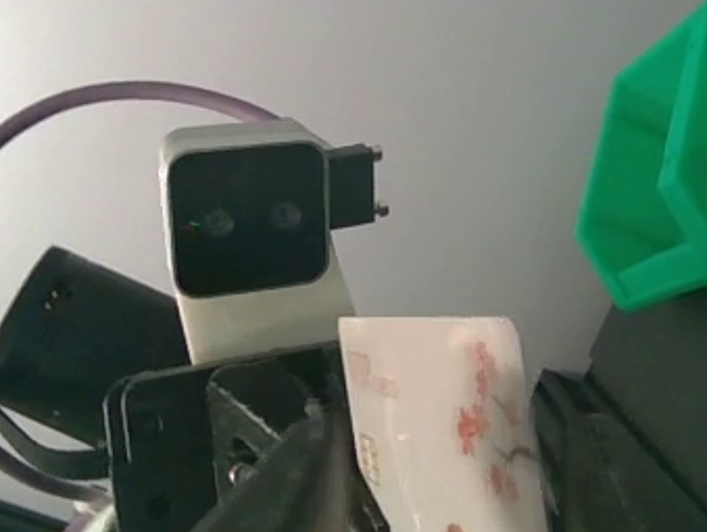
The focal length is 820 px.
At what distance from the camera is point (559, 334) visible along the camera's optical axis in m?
0.73

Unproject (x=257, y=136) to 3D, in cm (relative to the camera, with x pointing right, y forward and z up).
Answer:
(-2.5, 22.0, 3.5)

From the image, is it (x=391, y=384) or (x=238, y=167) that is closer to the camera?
(x=391, y=384)

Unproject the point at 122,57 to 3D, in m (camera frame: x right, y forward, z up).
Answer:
(-0.184, 0.655, 0.167)

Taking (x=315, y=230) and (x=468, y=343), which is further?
(x=315, y=230)

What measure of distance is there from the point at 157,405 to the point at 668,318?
1.467 ft

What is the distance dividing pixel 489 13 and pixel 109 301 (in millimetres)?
472

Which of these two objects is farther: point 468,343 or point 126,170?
point 126,170

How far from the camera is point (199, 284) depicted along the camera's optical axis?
0.22 m

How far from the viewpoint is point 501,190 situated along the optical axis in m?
0.69

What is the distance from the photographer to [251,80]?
665 mm

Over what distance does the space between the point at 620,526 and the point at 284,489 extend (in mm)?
29

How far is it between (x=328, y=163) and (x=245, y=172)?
2.2 cm

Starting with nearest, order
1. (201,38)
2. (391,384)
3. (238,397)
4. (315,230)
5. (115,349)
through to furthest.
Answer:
1. (391,384)
2. (238,397)
3. (315,230)
4. (115,349)
5. (201,38)

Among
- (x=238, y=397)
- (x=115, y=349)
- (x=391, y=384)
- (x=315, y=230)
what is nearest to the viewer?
(x=391, y=384)

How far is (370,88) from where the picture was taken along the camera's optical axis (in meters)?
0.67

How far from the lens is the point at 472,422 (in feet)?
0.35

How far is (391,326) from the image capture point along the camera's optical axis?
13.7 centimetres

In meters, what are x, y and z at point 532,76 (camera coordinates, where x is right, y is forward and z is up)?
(0.152, 0.673, 0.161)

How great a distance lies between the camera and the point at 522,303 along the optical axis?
72.1cm

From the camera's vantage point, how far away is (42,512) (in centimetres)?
74.6

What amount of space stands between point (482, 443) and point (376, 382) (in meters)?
0.05

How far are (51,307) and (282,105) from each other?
0.41m
